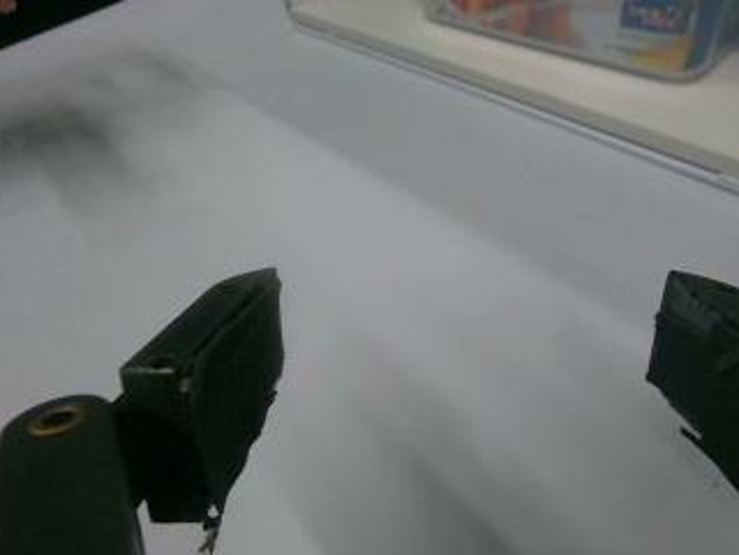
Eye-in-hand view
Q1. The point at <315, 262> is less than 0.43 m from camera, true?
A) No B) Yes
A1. B

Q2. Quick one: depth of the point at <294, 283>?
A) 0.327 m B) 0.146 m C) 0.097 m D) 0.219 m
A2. D

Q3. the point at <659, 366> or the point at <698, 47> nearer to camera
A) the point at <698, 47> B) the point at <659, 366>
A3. B

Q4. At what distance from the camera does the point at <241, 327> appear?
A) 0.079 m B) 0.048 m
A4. A

